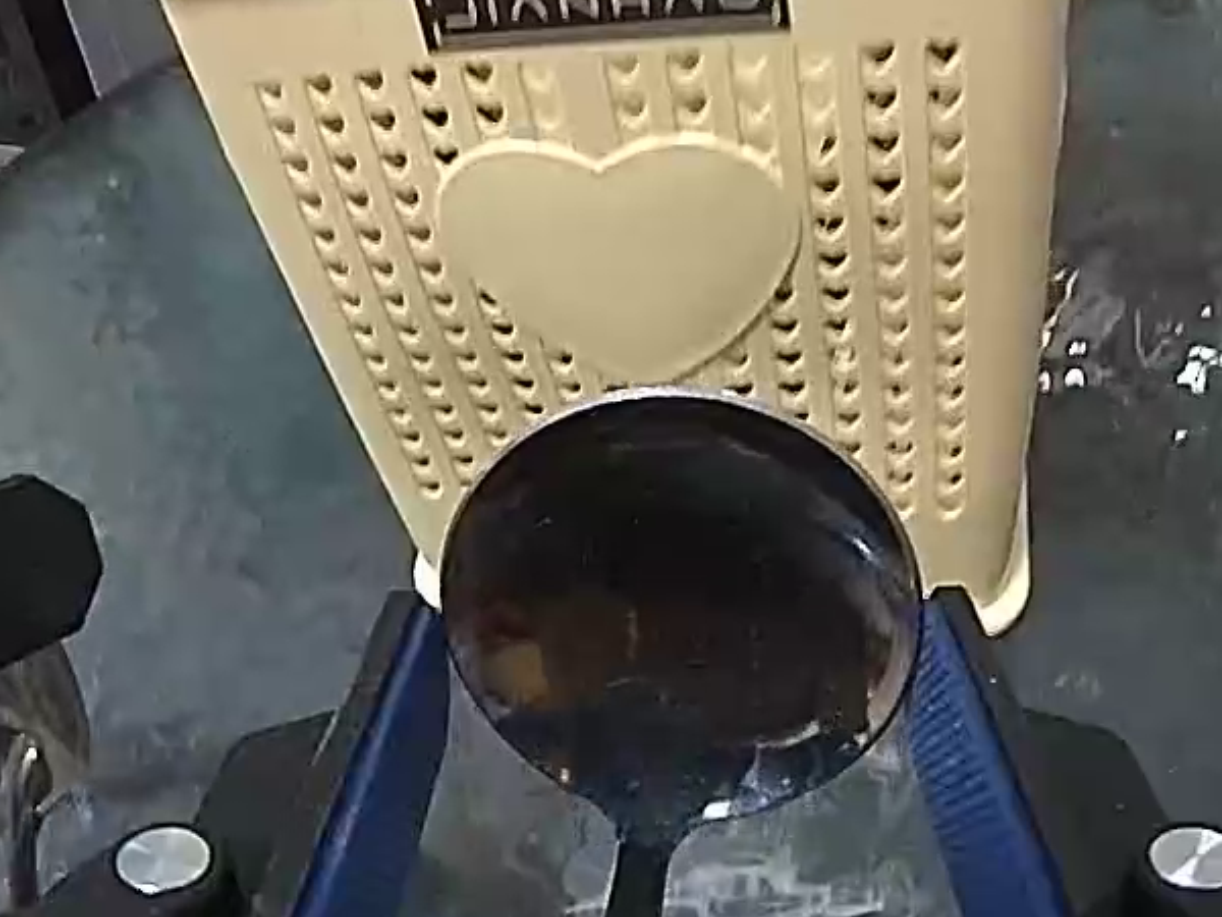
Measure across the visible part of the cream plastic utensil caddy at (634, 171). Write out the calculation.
Physical size ≈ 13.4 cm
Endpoints: (219, 136), (1050, 208)
Size in pixels = sqrt((1050 - 219)^2 + (208 - 136)^2) = 834 px
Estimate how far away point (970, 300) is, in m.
0.195
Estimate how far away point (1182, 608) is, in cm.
24.6
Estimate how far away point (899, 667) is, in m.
0.115
